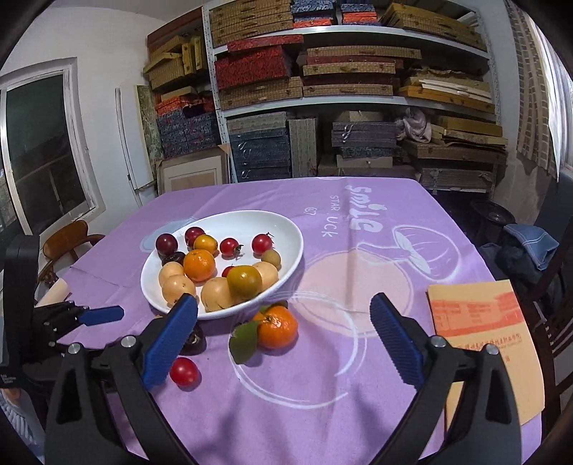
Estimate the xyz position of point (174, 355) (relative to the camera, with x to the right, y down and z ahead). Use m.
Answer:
(-0.048, 0.053, 0.078)

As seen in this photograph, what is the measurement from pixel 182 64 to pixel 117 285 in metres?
1.620

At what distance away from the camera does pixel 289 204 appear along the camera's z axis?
1.707 feet

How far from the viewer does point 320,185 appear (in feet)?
1.986

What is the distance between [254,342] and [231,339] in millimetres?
25

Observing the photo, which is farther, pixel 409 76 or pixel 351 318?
pixel 409 76

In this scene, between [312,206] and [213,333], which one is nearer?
[213,333]

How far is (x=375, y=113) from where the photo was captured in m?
1.156

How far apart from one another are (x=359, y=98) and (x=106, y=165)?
1.656 meters

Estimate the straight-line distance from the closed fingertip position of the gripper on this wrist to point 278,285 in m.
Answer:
0.112

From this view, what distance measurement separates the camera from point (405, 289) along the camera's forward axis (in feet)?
0.806

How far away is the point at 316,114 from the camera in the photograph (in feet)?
4.146

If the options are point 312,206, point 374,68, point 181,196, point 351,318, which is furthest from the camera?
point 374,68

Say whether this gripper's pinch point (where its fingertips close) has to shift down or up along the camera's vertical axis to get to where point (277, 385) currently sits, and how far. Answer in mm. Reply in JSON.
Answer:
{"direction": "down", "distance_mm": 103}

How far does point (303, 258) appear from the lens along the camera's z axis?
1.093 feet

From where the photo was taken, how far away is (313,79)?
1040 mm

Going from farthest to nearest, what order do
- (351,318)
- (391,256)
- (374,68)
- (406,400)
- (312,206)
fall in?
(374,68) → (312,206) → (391,256) → (351,318) → (406,400)

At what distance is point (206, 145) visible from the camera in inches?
56.42

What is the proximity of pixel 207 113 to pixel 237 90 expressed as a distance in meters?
0.320

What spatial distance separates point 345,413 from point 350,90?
1.340m

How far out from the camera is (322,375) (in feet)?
0.570

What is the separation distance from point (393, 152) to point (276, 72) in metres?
0.822

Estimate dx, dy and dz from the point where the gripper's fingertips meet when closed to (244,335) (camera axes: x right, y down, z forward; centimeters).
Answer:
(-3.6, 5.4, 5.4)

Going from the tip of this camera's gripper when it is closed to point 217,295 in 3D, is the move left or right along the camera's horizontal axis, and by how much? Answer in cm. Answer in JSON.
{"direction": "left", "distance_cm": 7.3}

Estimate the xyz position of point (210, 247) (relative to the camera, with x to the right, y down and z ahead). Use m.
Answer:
(-0.115, 0.019, 0.336)

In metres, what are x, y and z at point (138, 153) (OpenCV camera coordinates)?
(-1.085, -0.614, 1.302)
